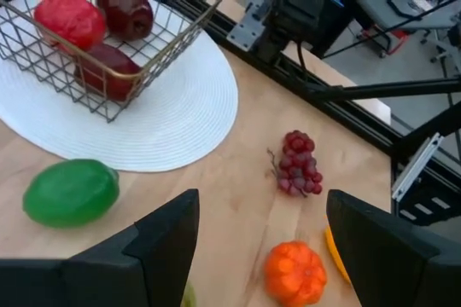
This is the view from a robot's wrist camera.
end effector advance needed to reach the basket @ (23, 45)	12.0 in
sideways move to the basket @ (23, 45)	11.9 in left
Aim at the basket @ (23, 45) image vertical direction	Up
